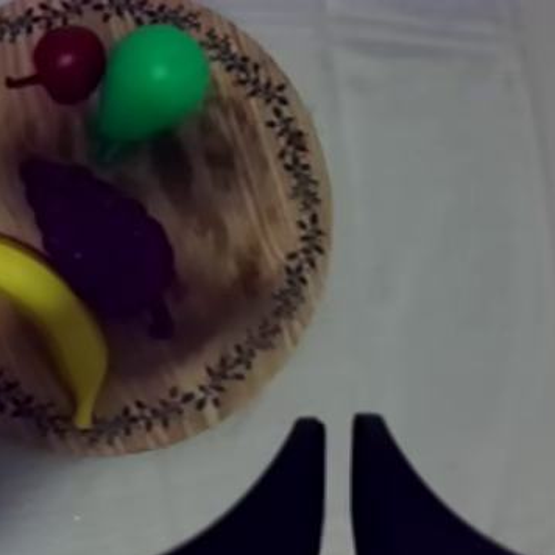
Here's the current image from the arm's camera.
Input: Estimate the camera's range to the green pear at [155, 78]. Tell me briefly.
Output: It's about 315 mm away.
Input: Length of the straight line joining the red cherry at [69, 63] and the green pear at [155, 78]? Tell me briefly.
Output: Somewhere around 55 mm.
